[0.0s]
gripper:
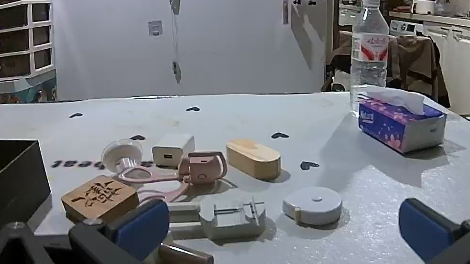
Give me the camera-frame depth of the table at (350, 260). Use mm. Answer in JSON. {"value_mm": 279}
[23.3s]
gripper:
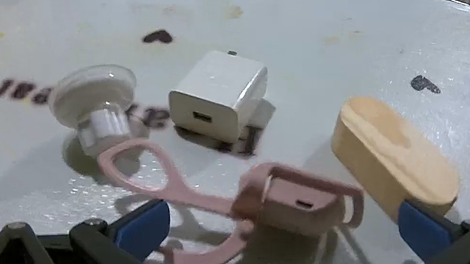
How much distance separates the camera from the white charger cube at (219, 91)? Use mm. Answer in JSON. {"value_mm": 202}
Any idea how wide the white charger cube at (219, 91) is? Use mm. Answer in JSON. {"value_mm": 49}
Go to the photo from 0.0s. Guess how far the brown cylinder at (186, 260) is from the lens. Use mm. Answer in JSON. {"value_mm": 259}
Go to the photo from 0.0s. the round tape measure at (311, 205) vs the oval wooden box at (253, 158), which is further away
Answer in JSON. {"value": "oval wooden box"}
